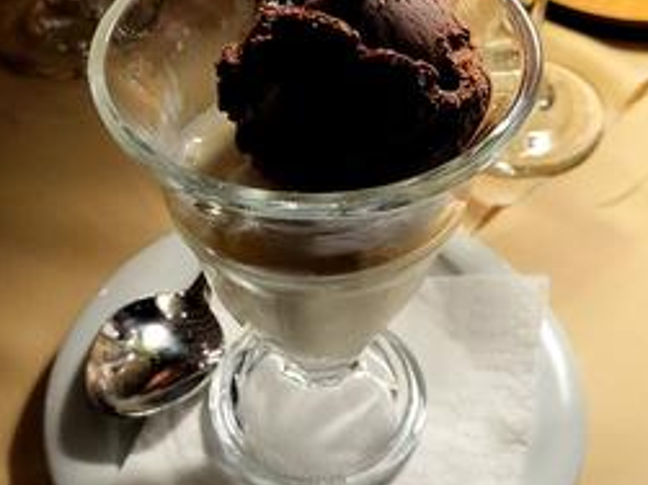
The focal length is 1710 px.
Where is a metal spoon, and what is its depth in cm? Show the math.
Pixel: (153, 352)
Edges: (91, 403), (210, 308)
Size in the image = √((210 − 91)² + (403 − 308)²) = 152 px
Actual size ≈ 4.3 cm
Distance from the camera = focal length × actual size ÷ size in the image = 1710 × 4.3 ÷ 152 = 48.4 cm
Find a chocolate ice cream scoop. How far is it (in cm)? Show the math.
Pixel: (354, 73)
Edges: (236, 132), (463, 24)
Size in the image = √((463 − 236)² + (132 − 24)²) = 251 px
Actual size ≈ 6.2 cm
Distance from the camera = focal length × actual size ÷ size in the image = 1710 × 6.2 ÷ 251 = 42.2 cm
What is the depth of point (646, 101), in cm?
58.6
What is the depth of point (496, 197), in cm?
55.0
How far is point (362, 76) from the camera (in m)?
0.412
